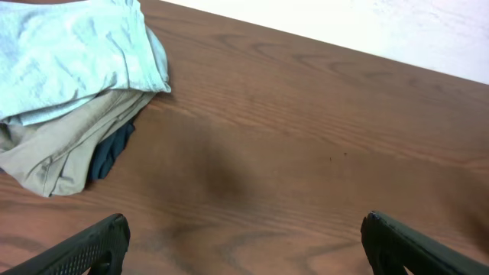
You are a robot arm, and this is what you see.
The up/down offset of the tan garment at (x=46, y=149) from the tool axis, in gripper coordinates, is 71 millimeters down.
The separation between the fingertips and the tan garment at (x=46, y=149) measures 316 millimeters.
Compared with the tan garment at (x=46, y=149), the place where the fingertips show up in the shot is lower.
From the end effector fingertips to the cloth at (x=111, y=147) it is 331 millimeters.
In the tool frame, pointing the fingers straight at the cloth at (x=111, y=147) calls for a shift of 198 millimeters left and 100 millimeters down.
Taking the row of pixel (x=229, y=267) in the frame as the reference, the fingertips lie above it.
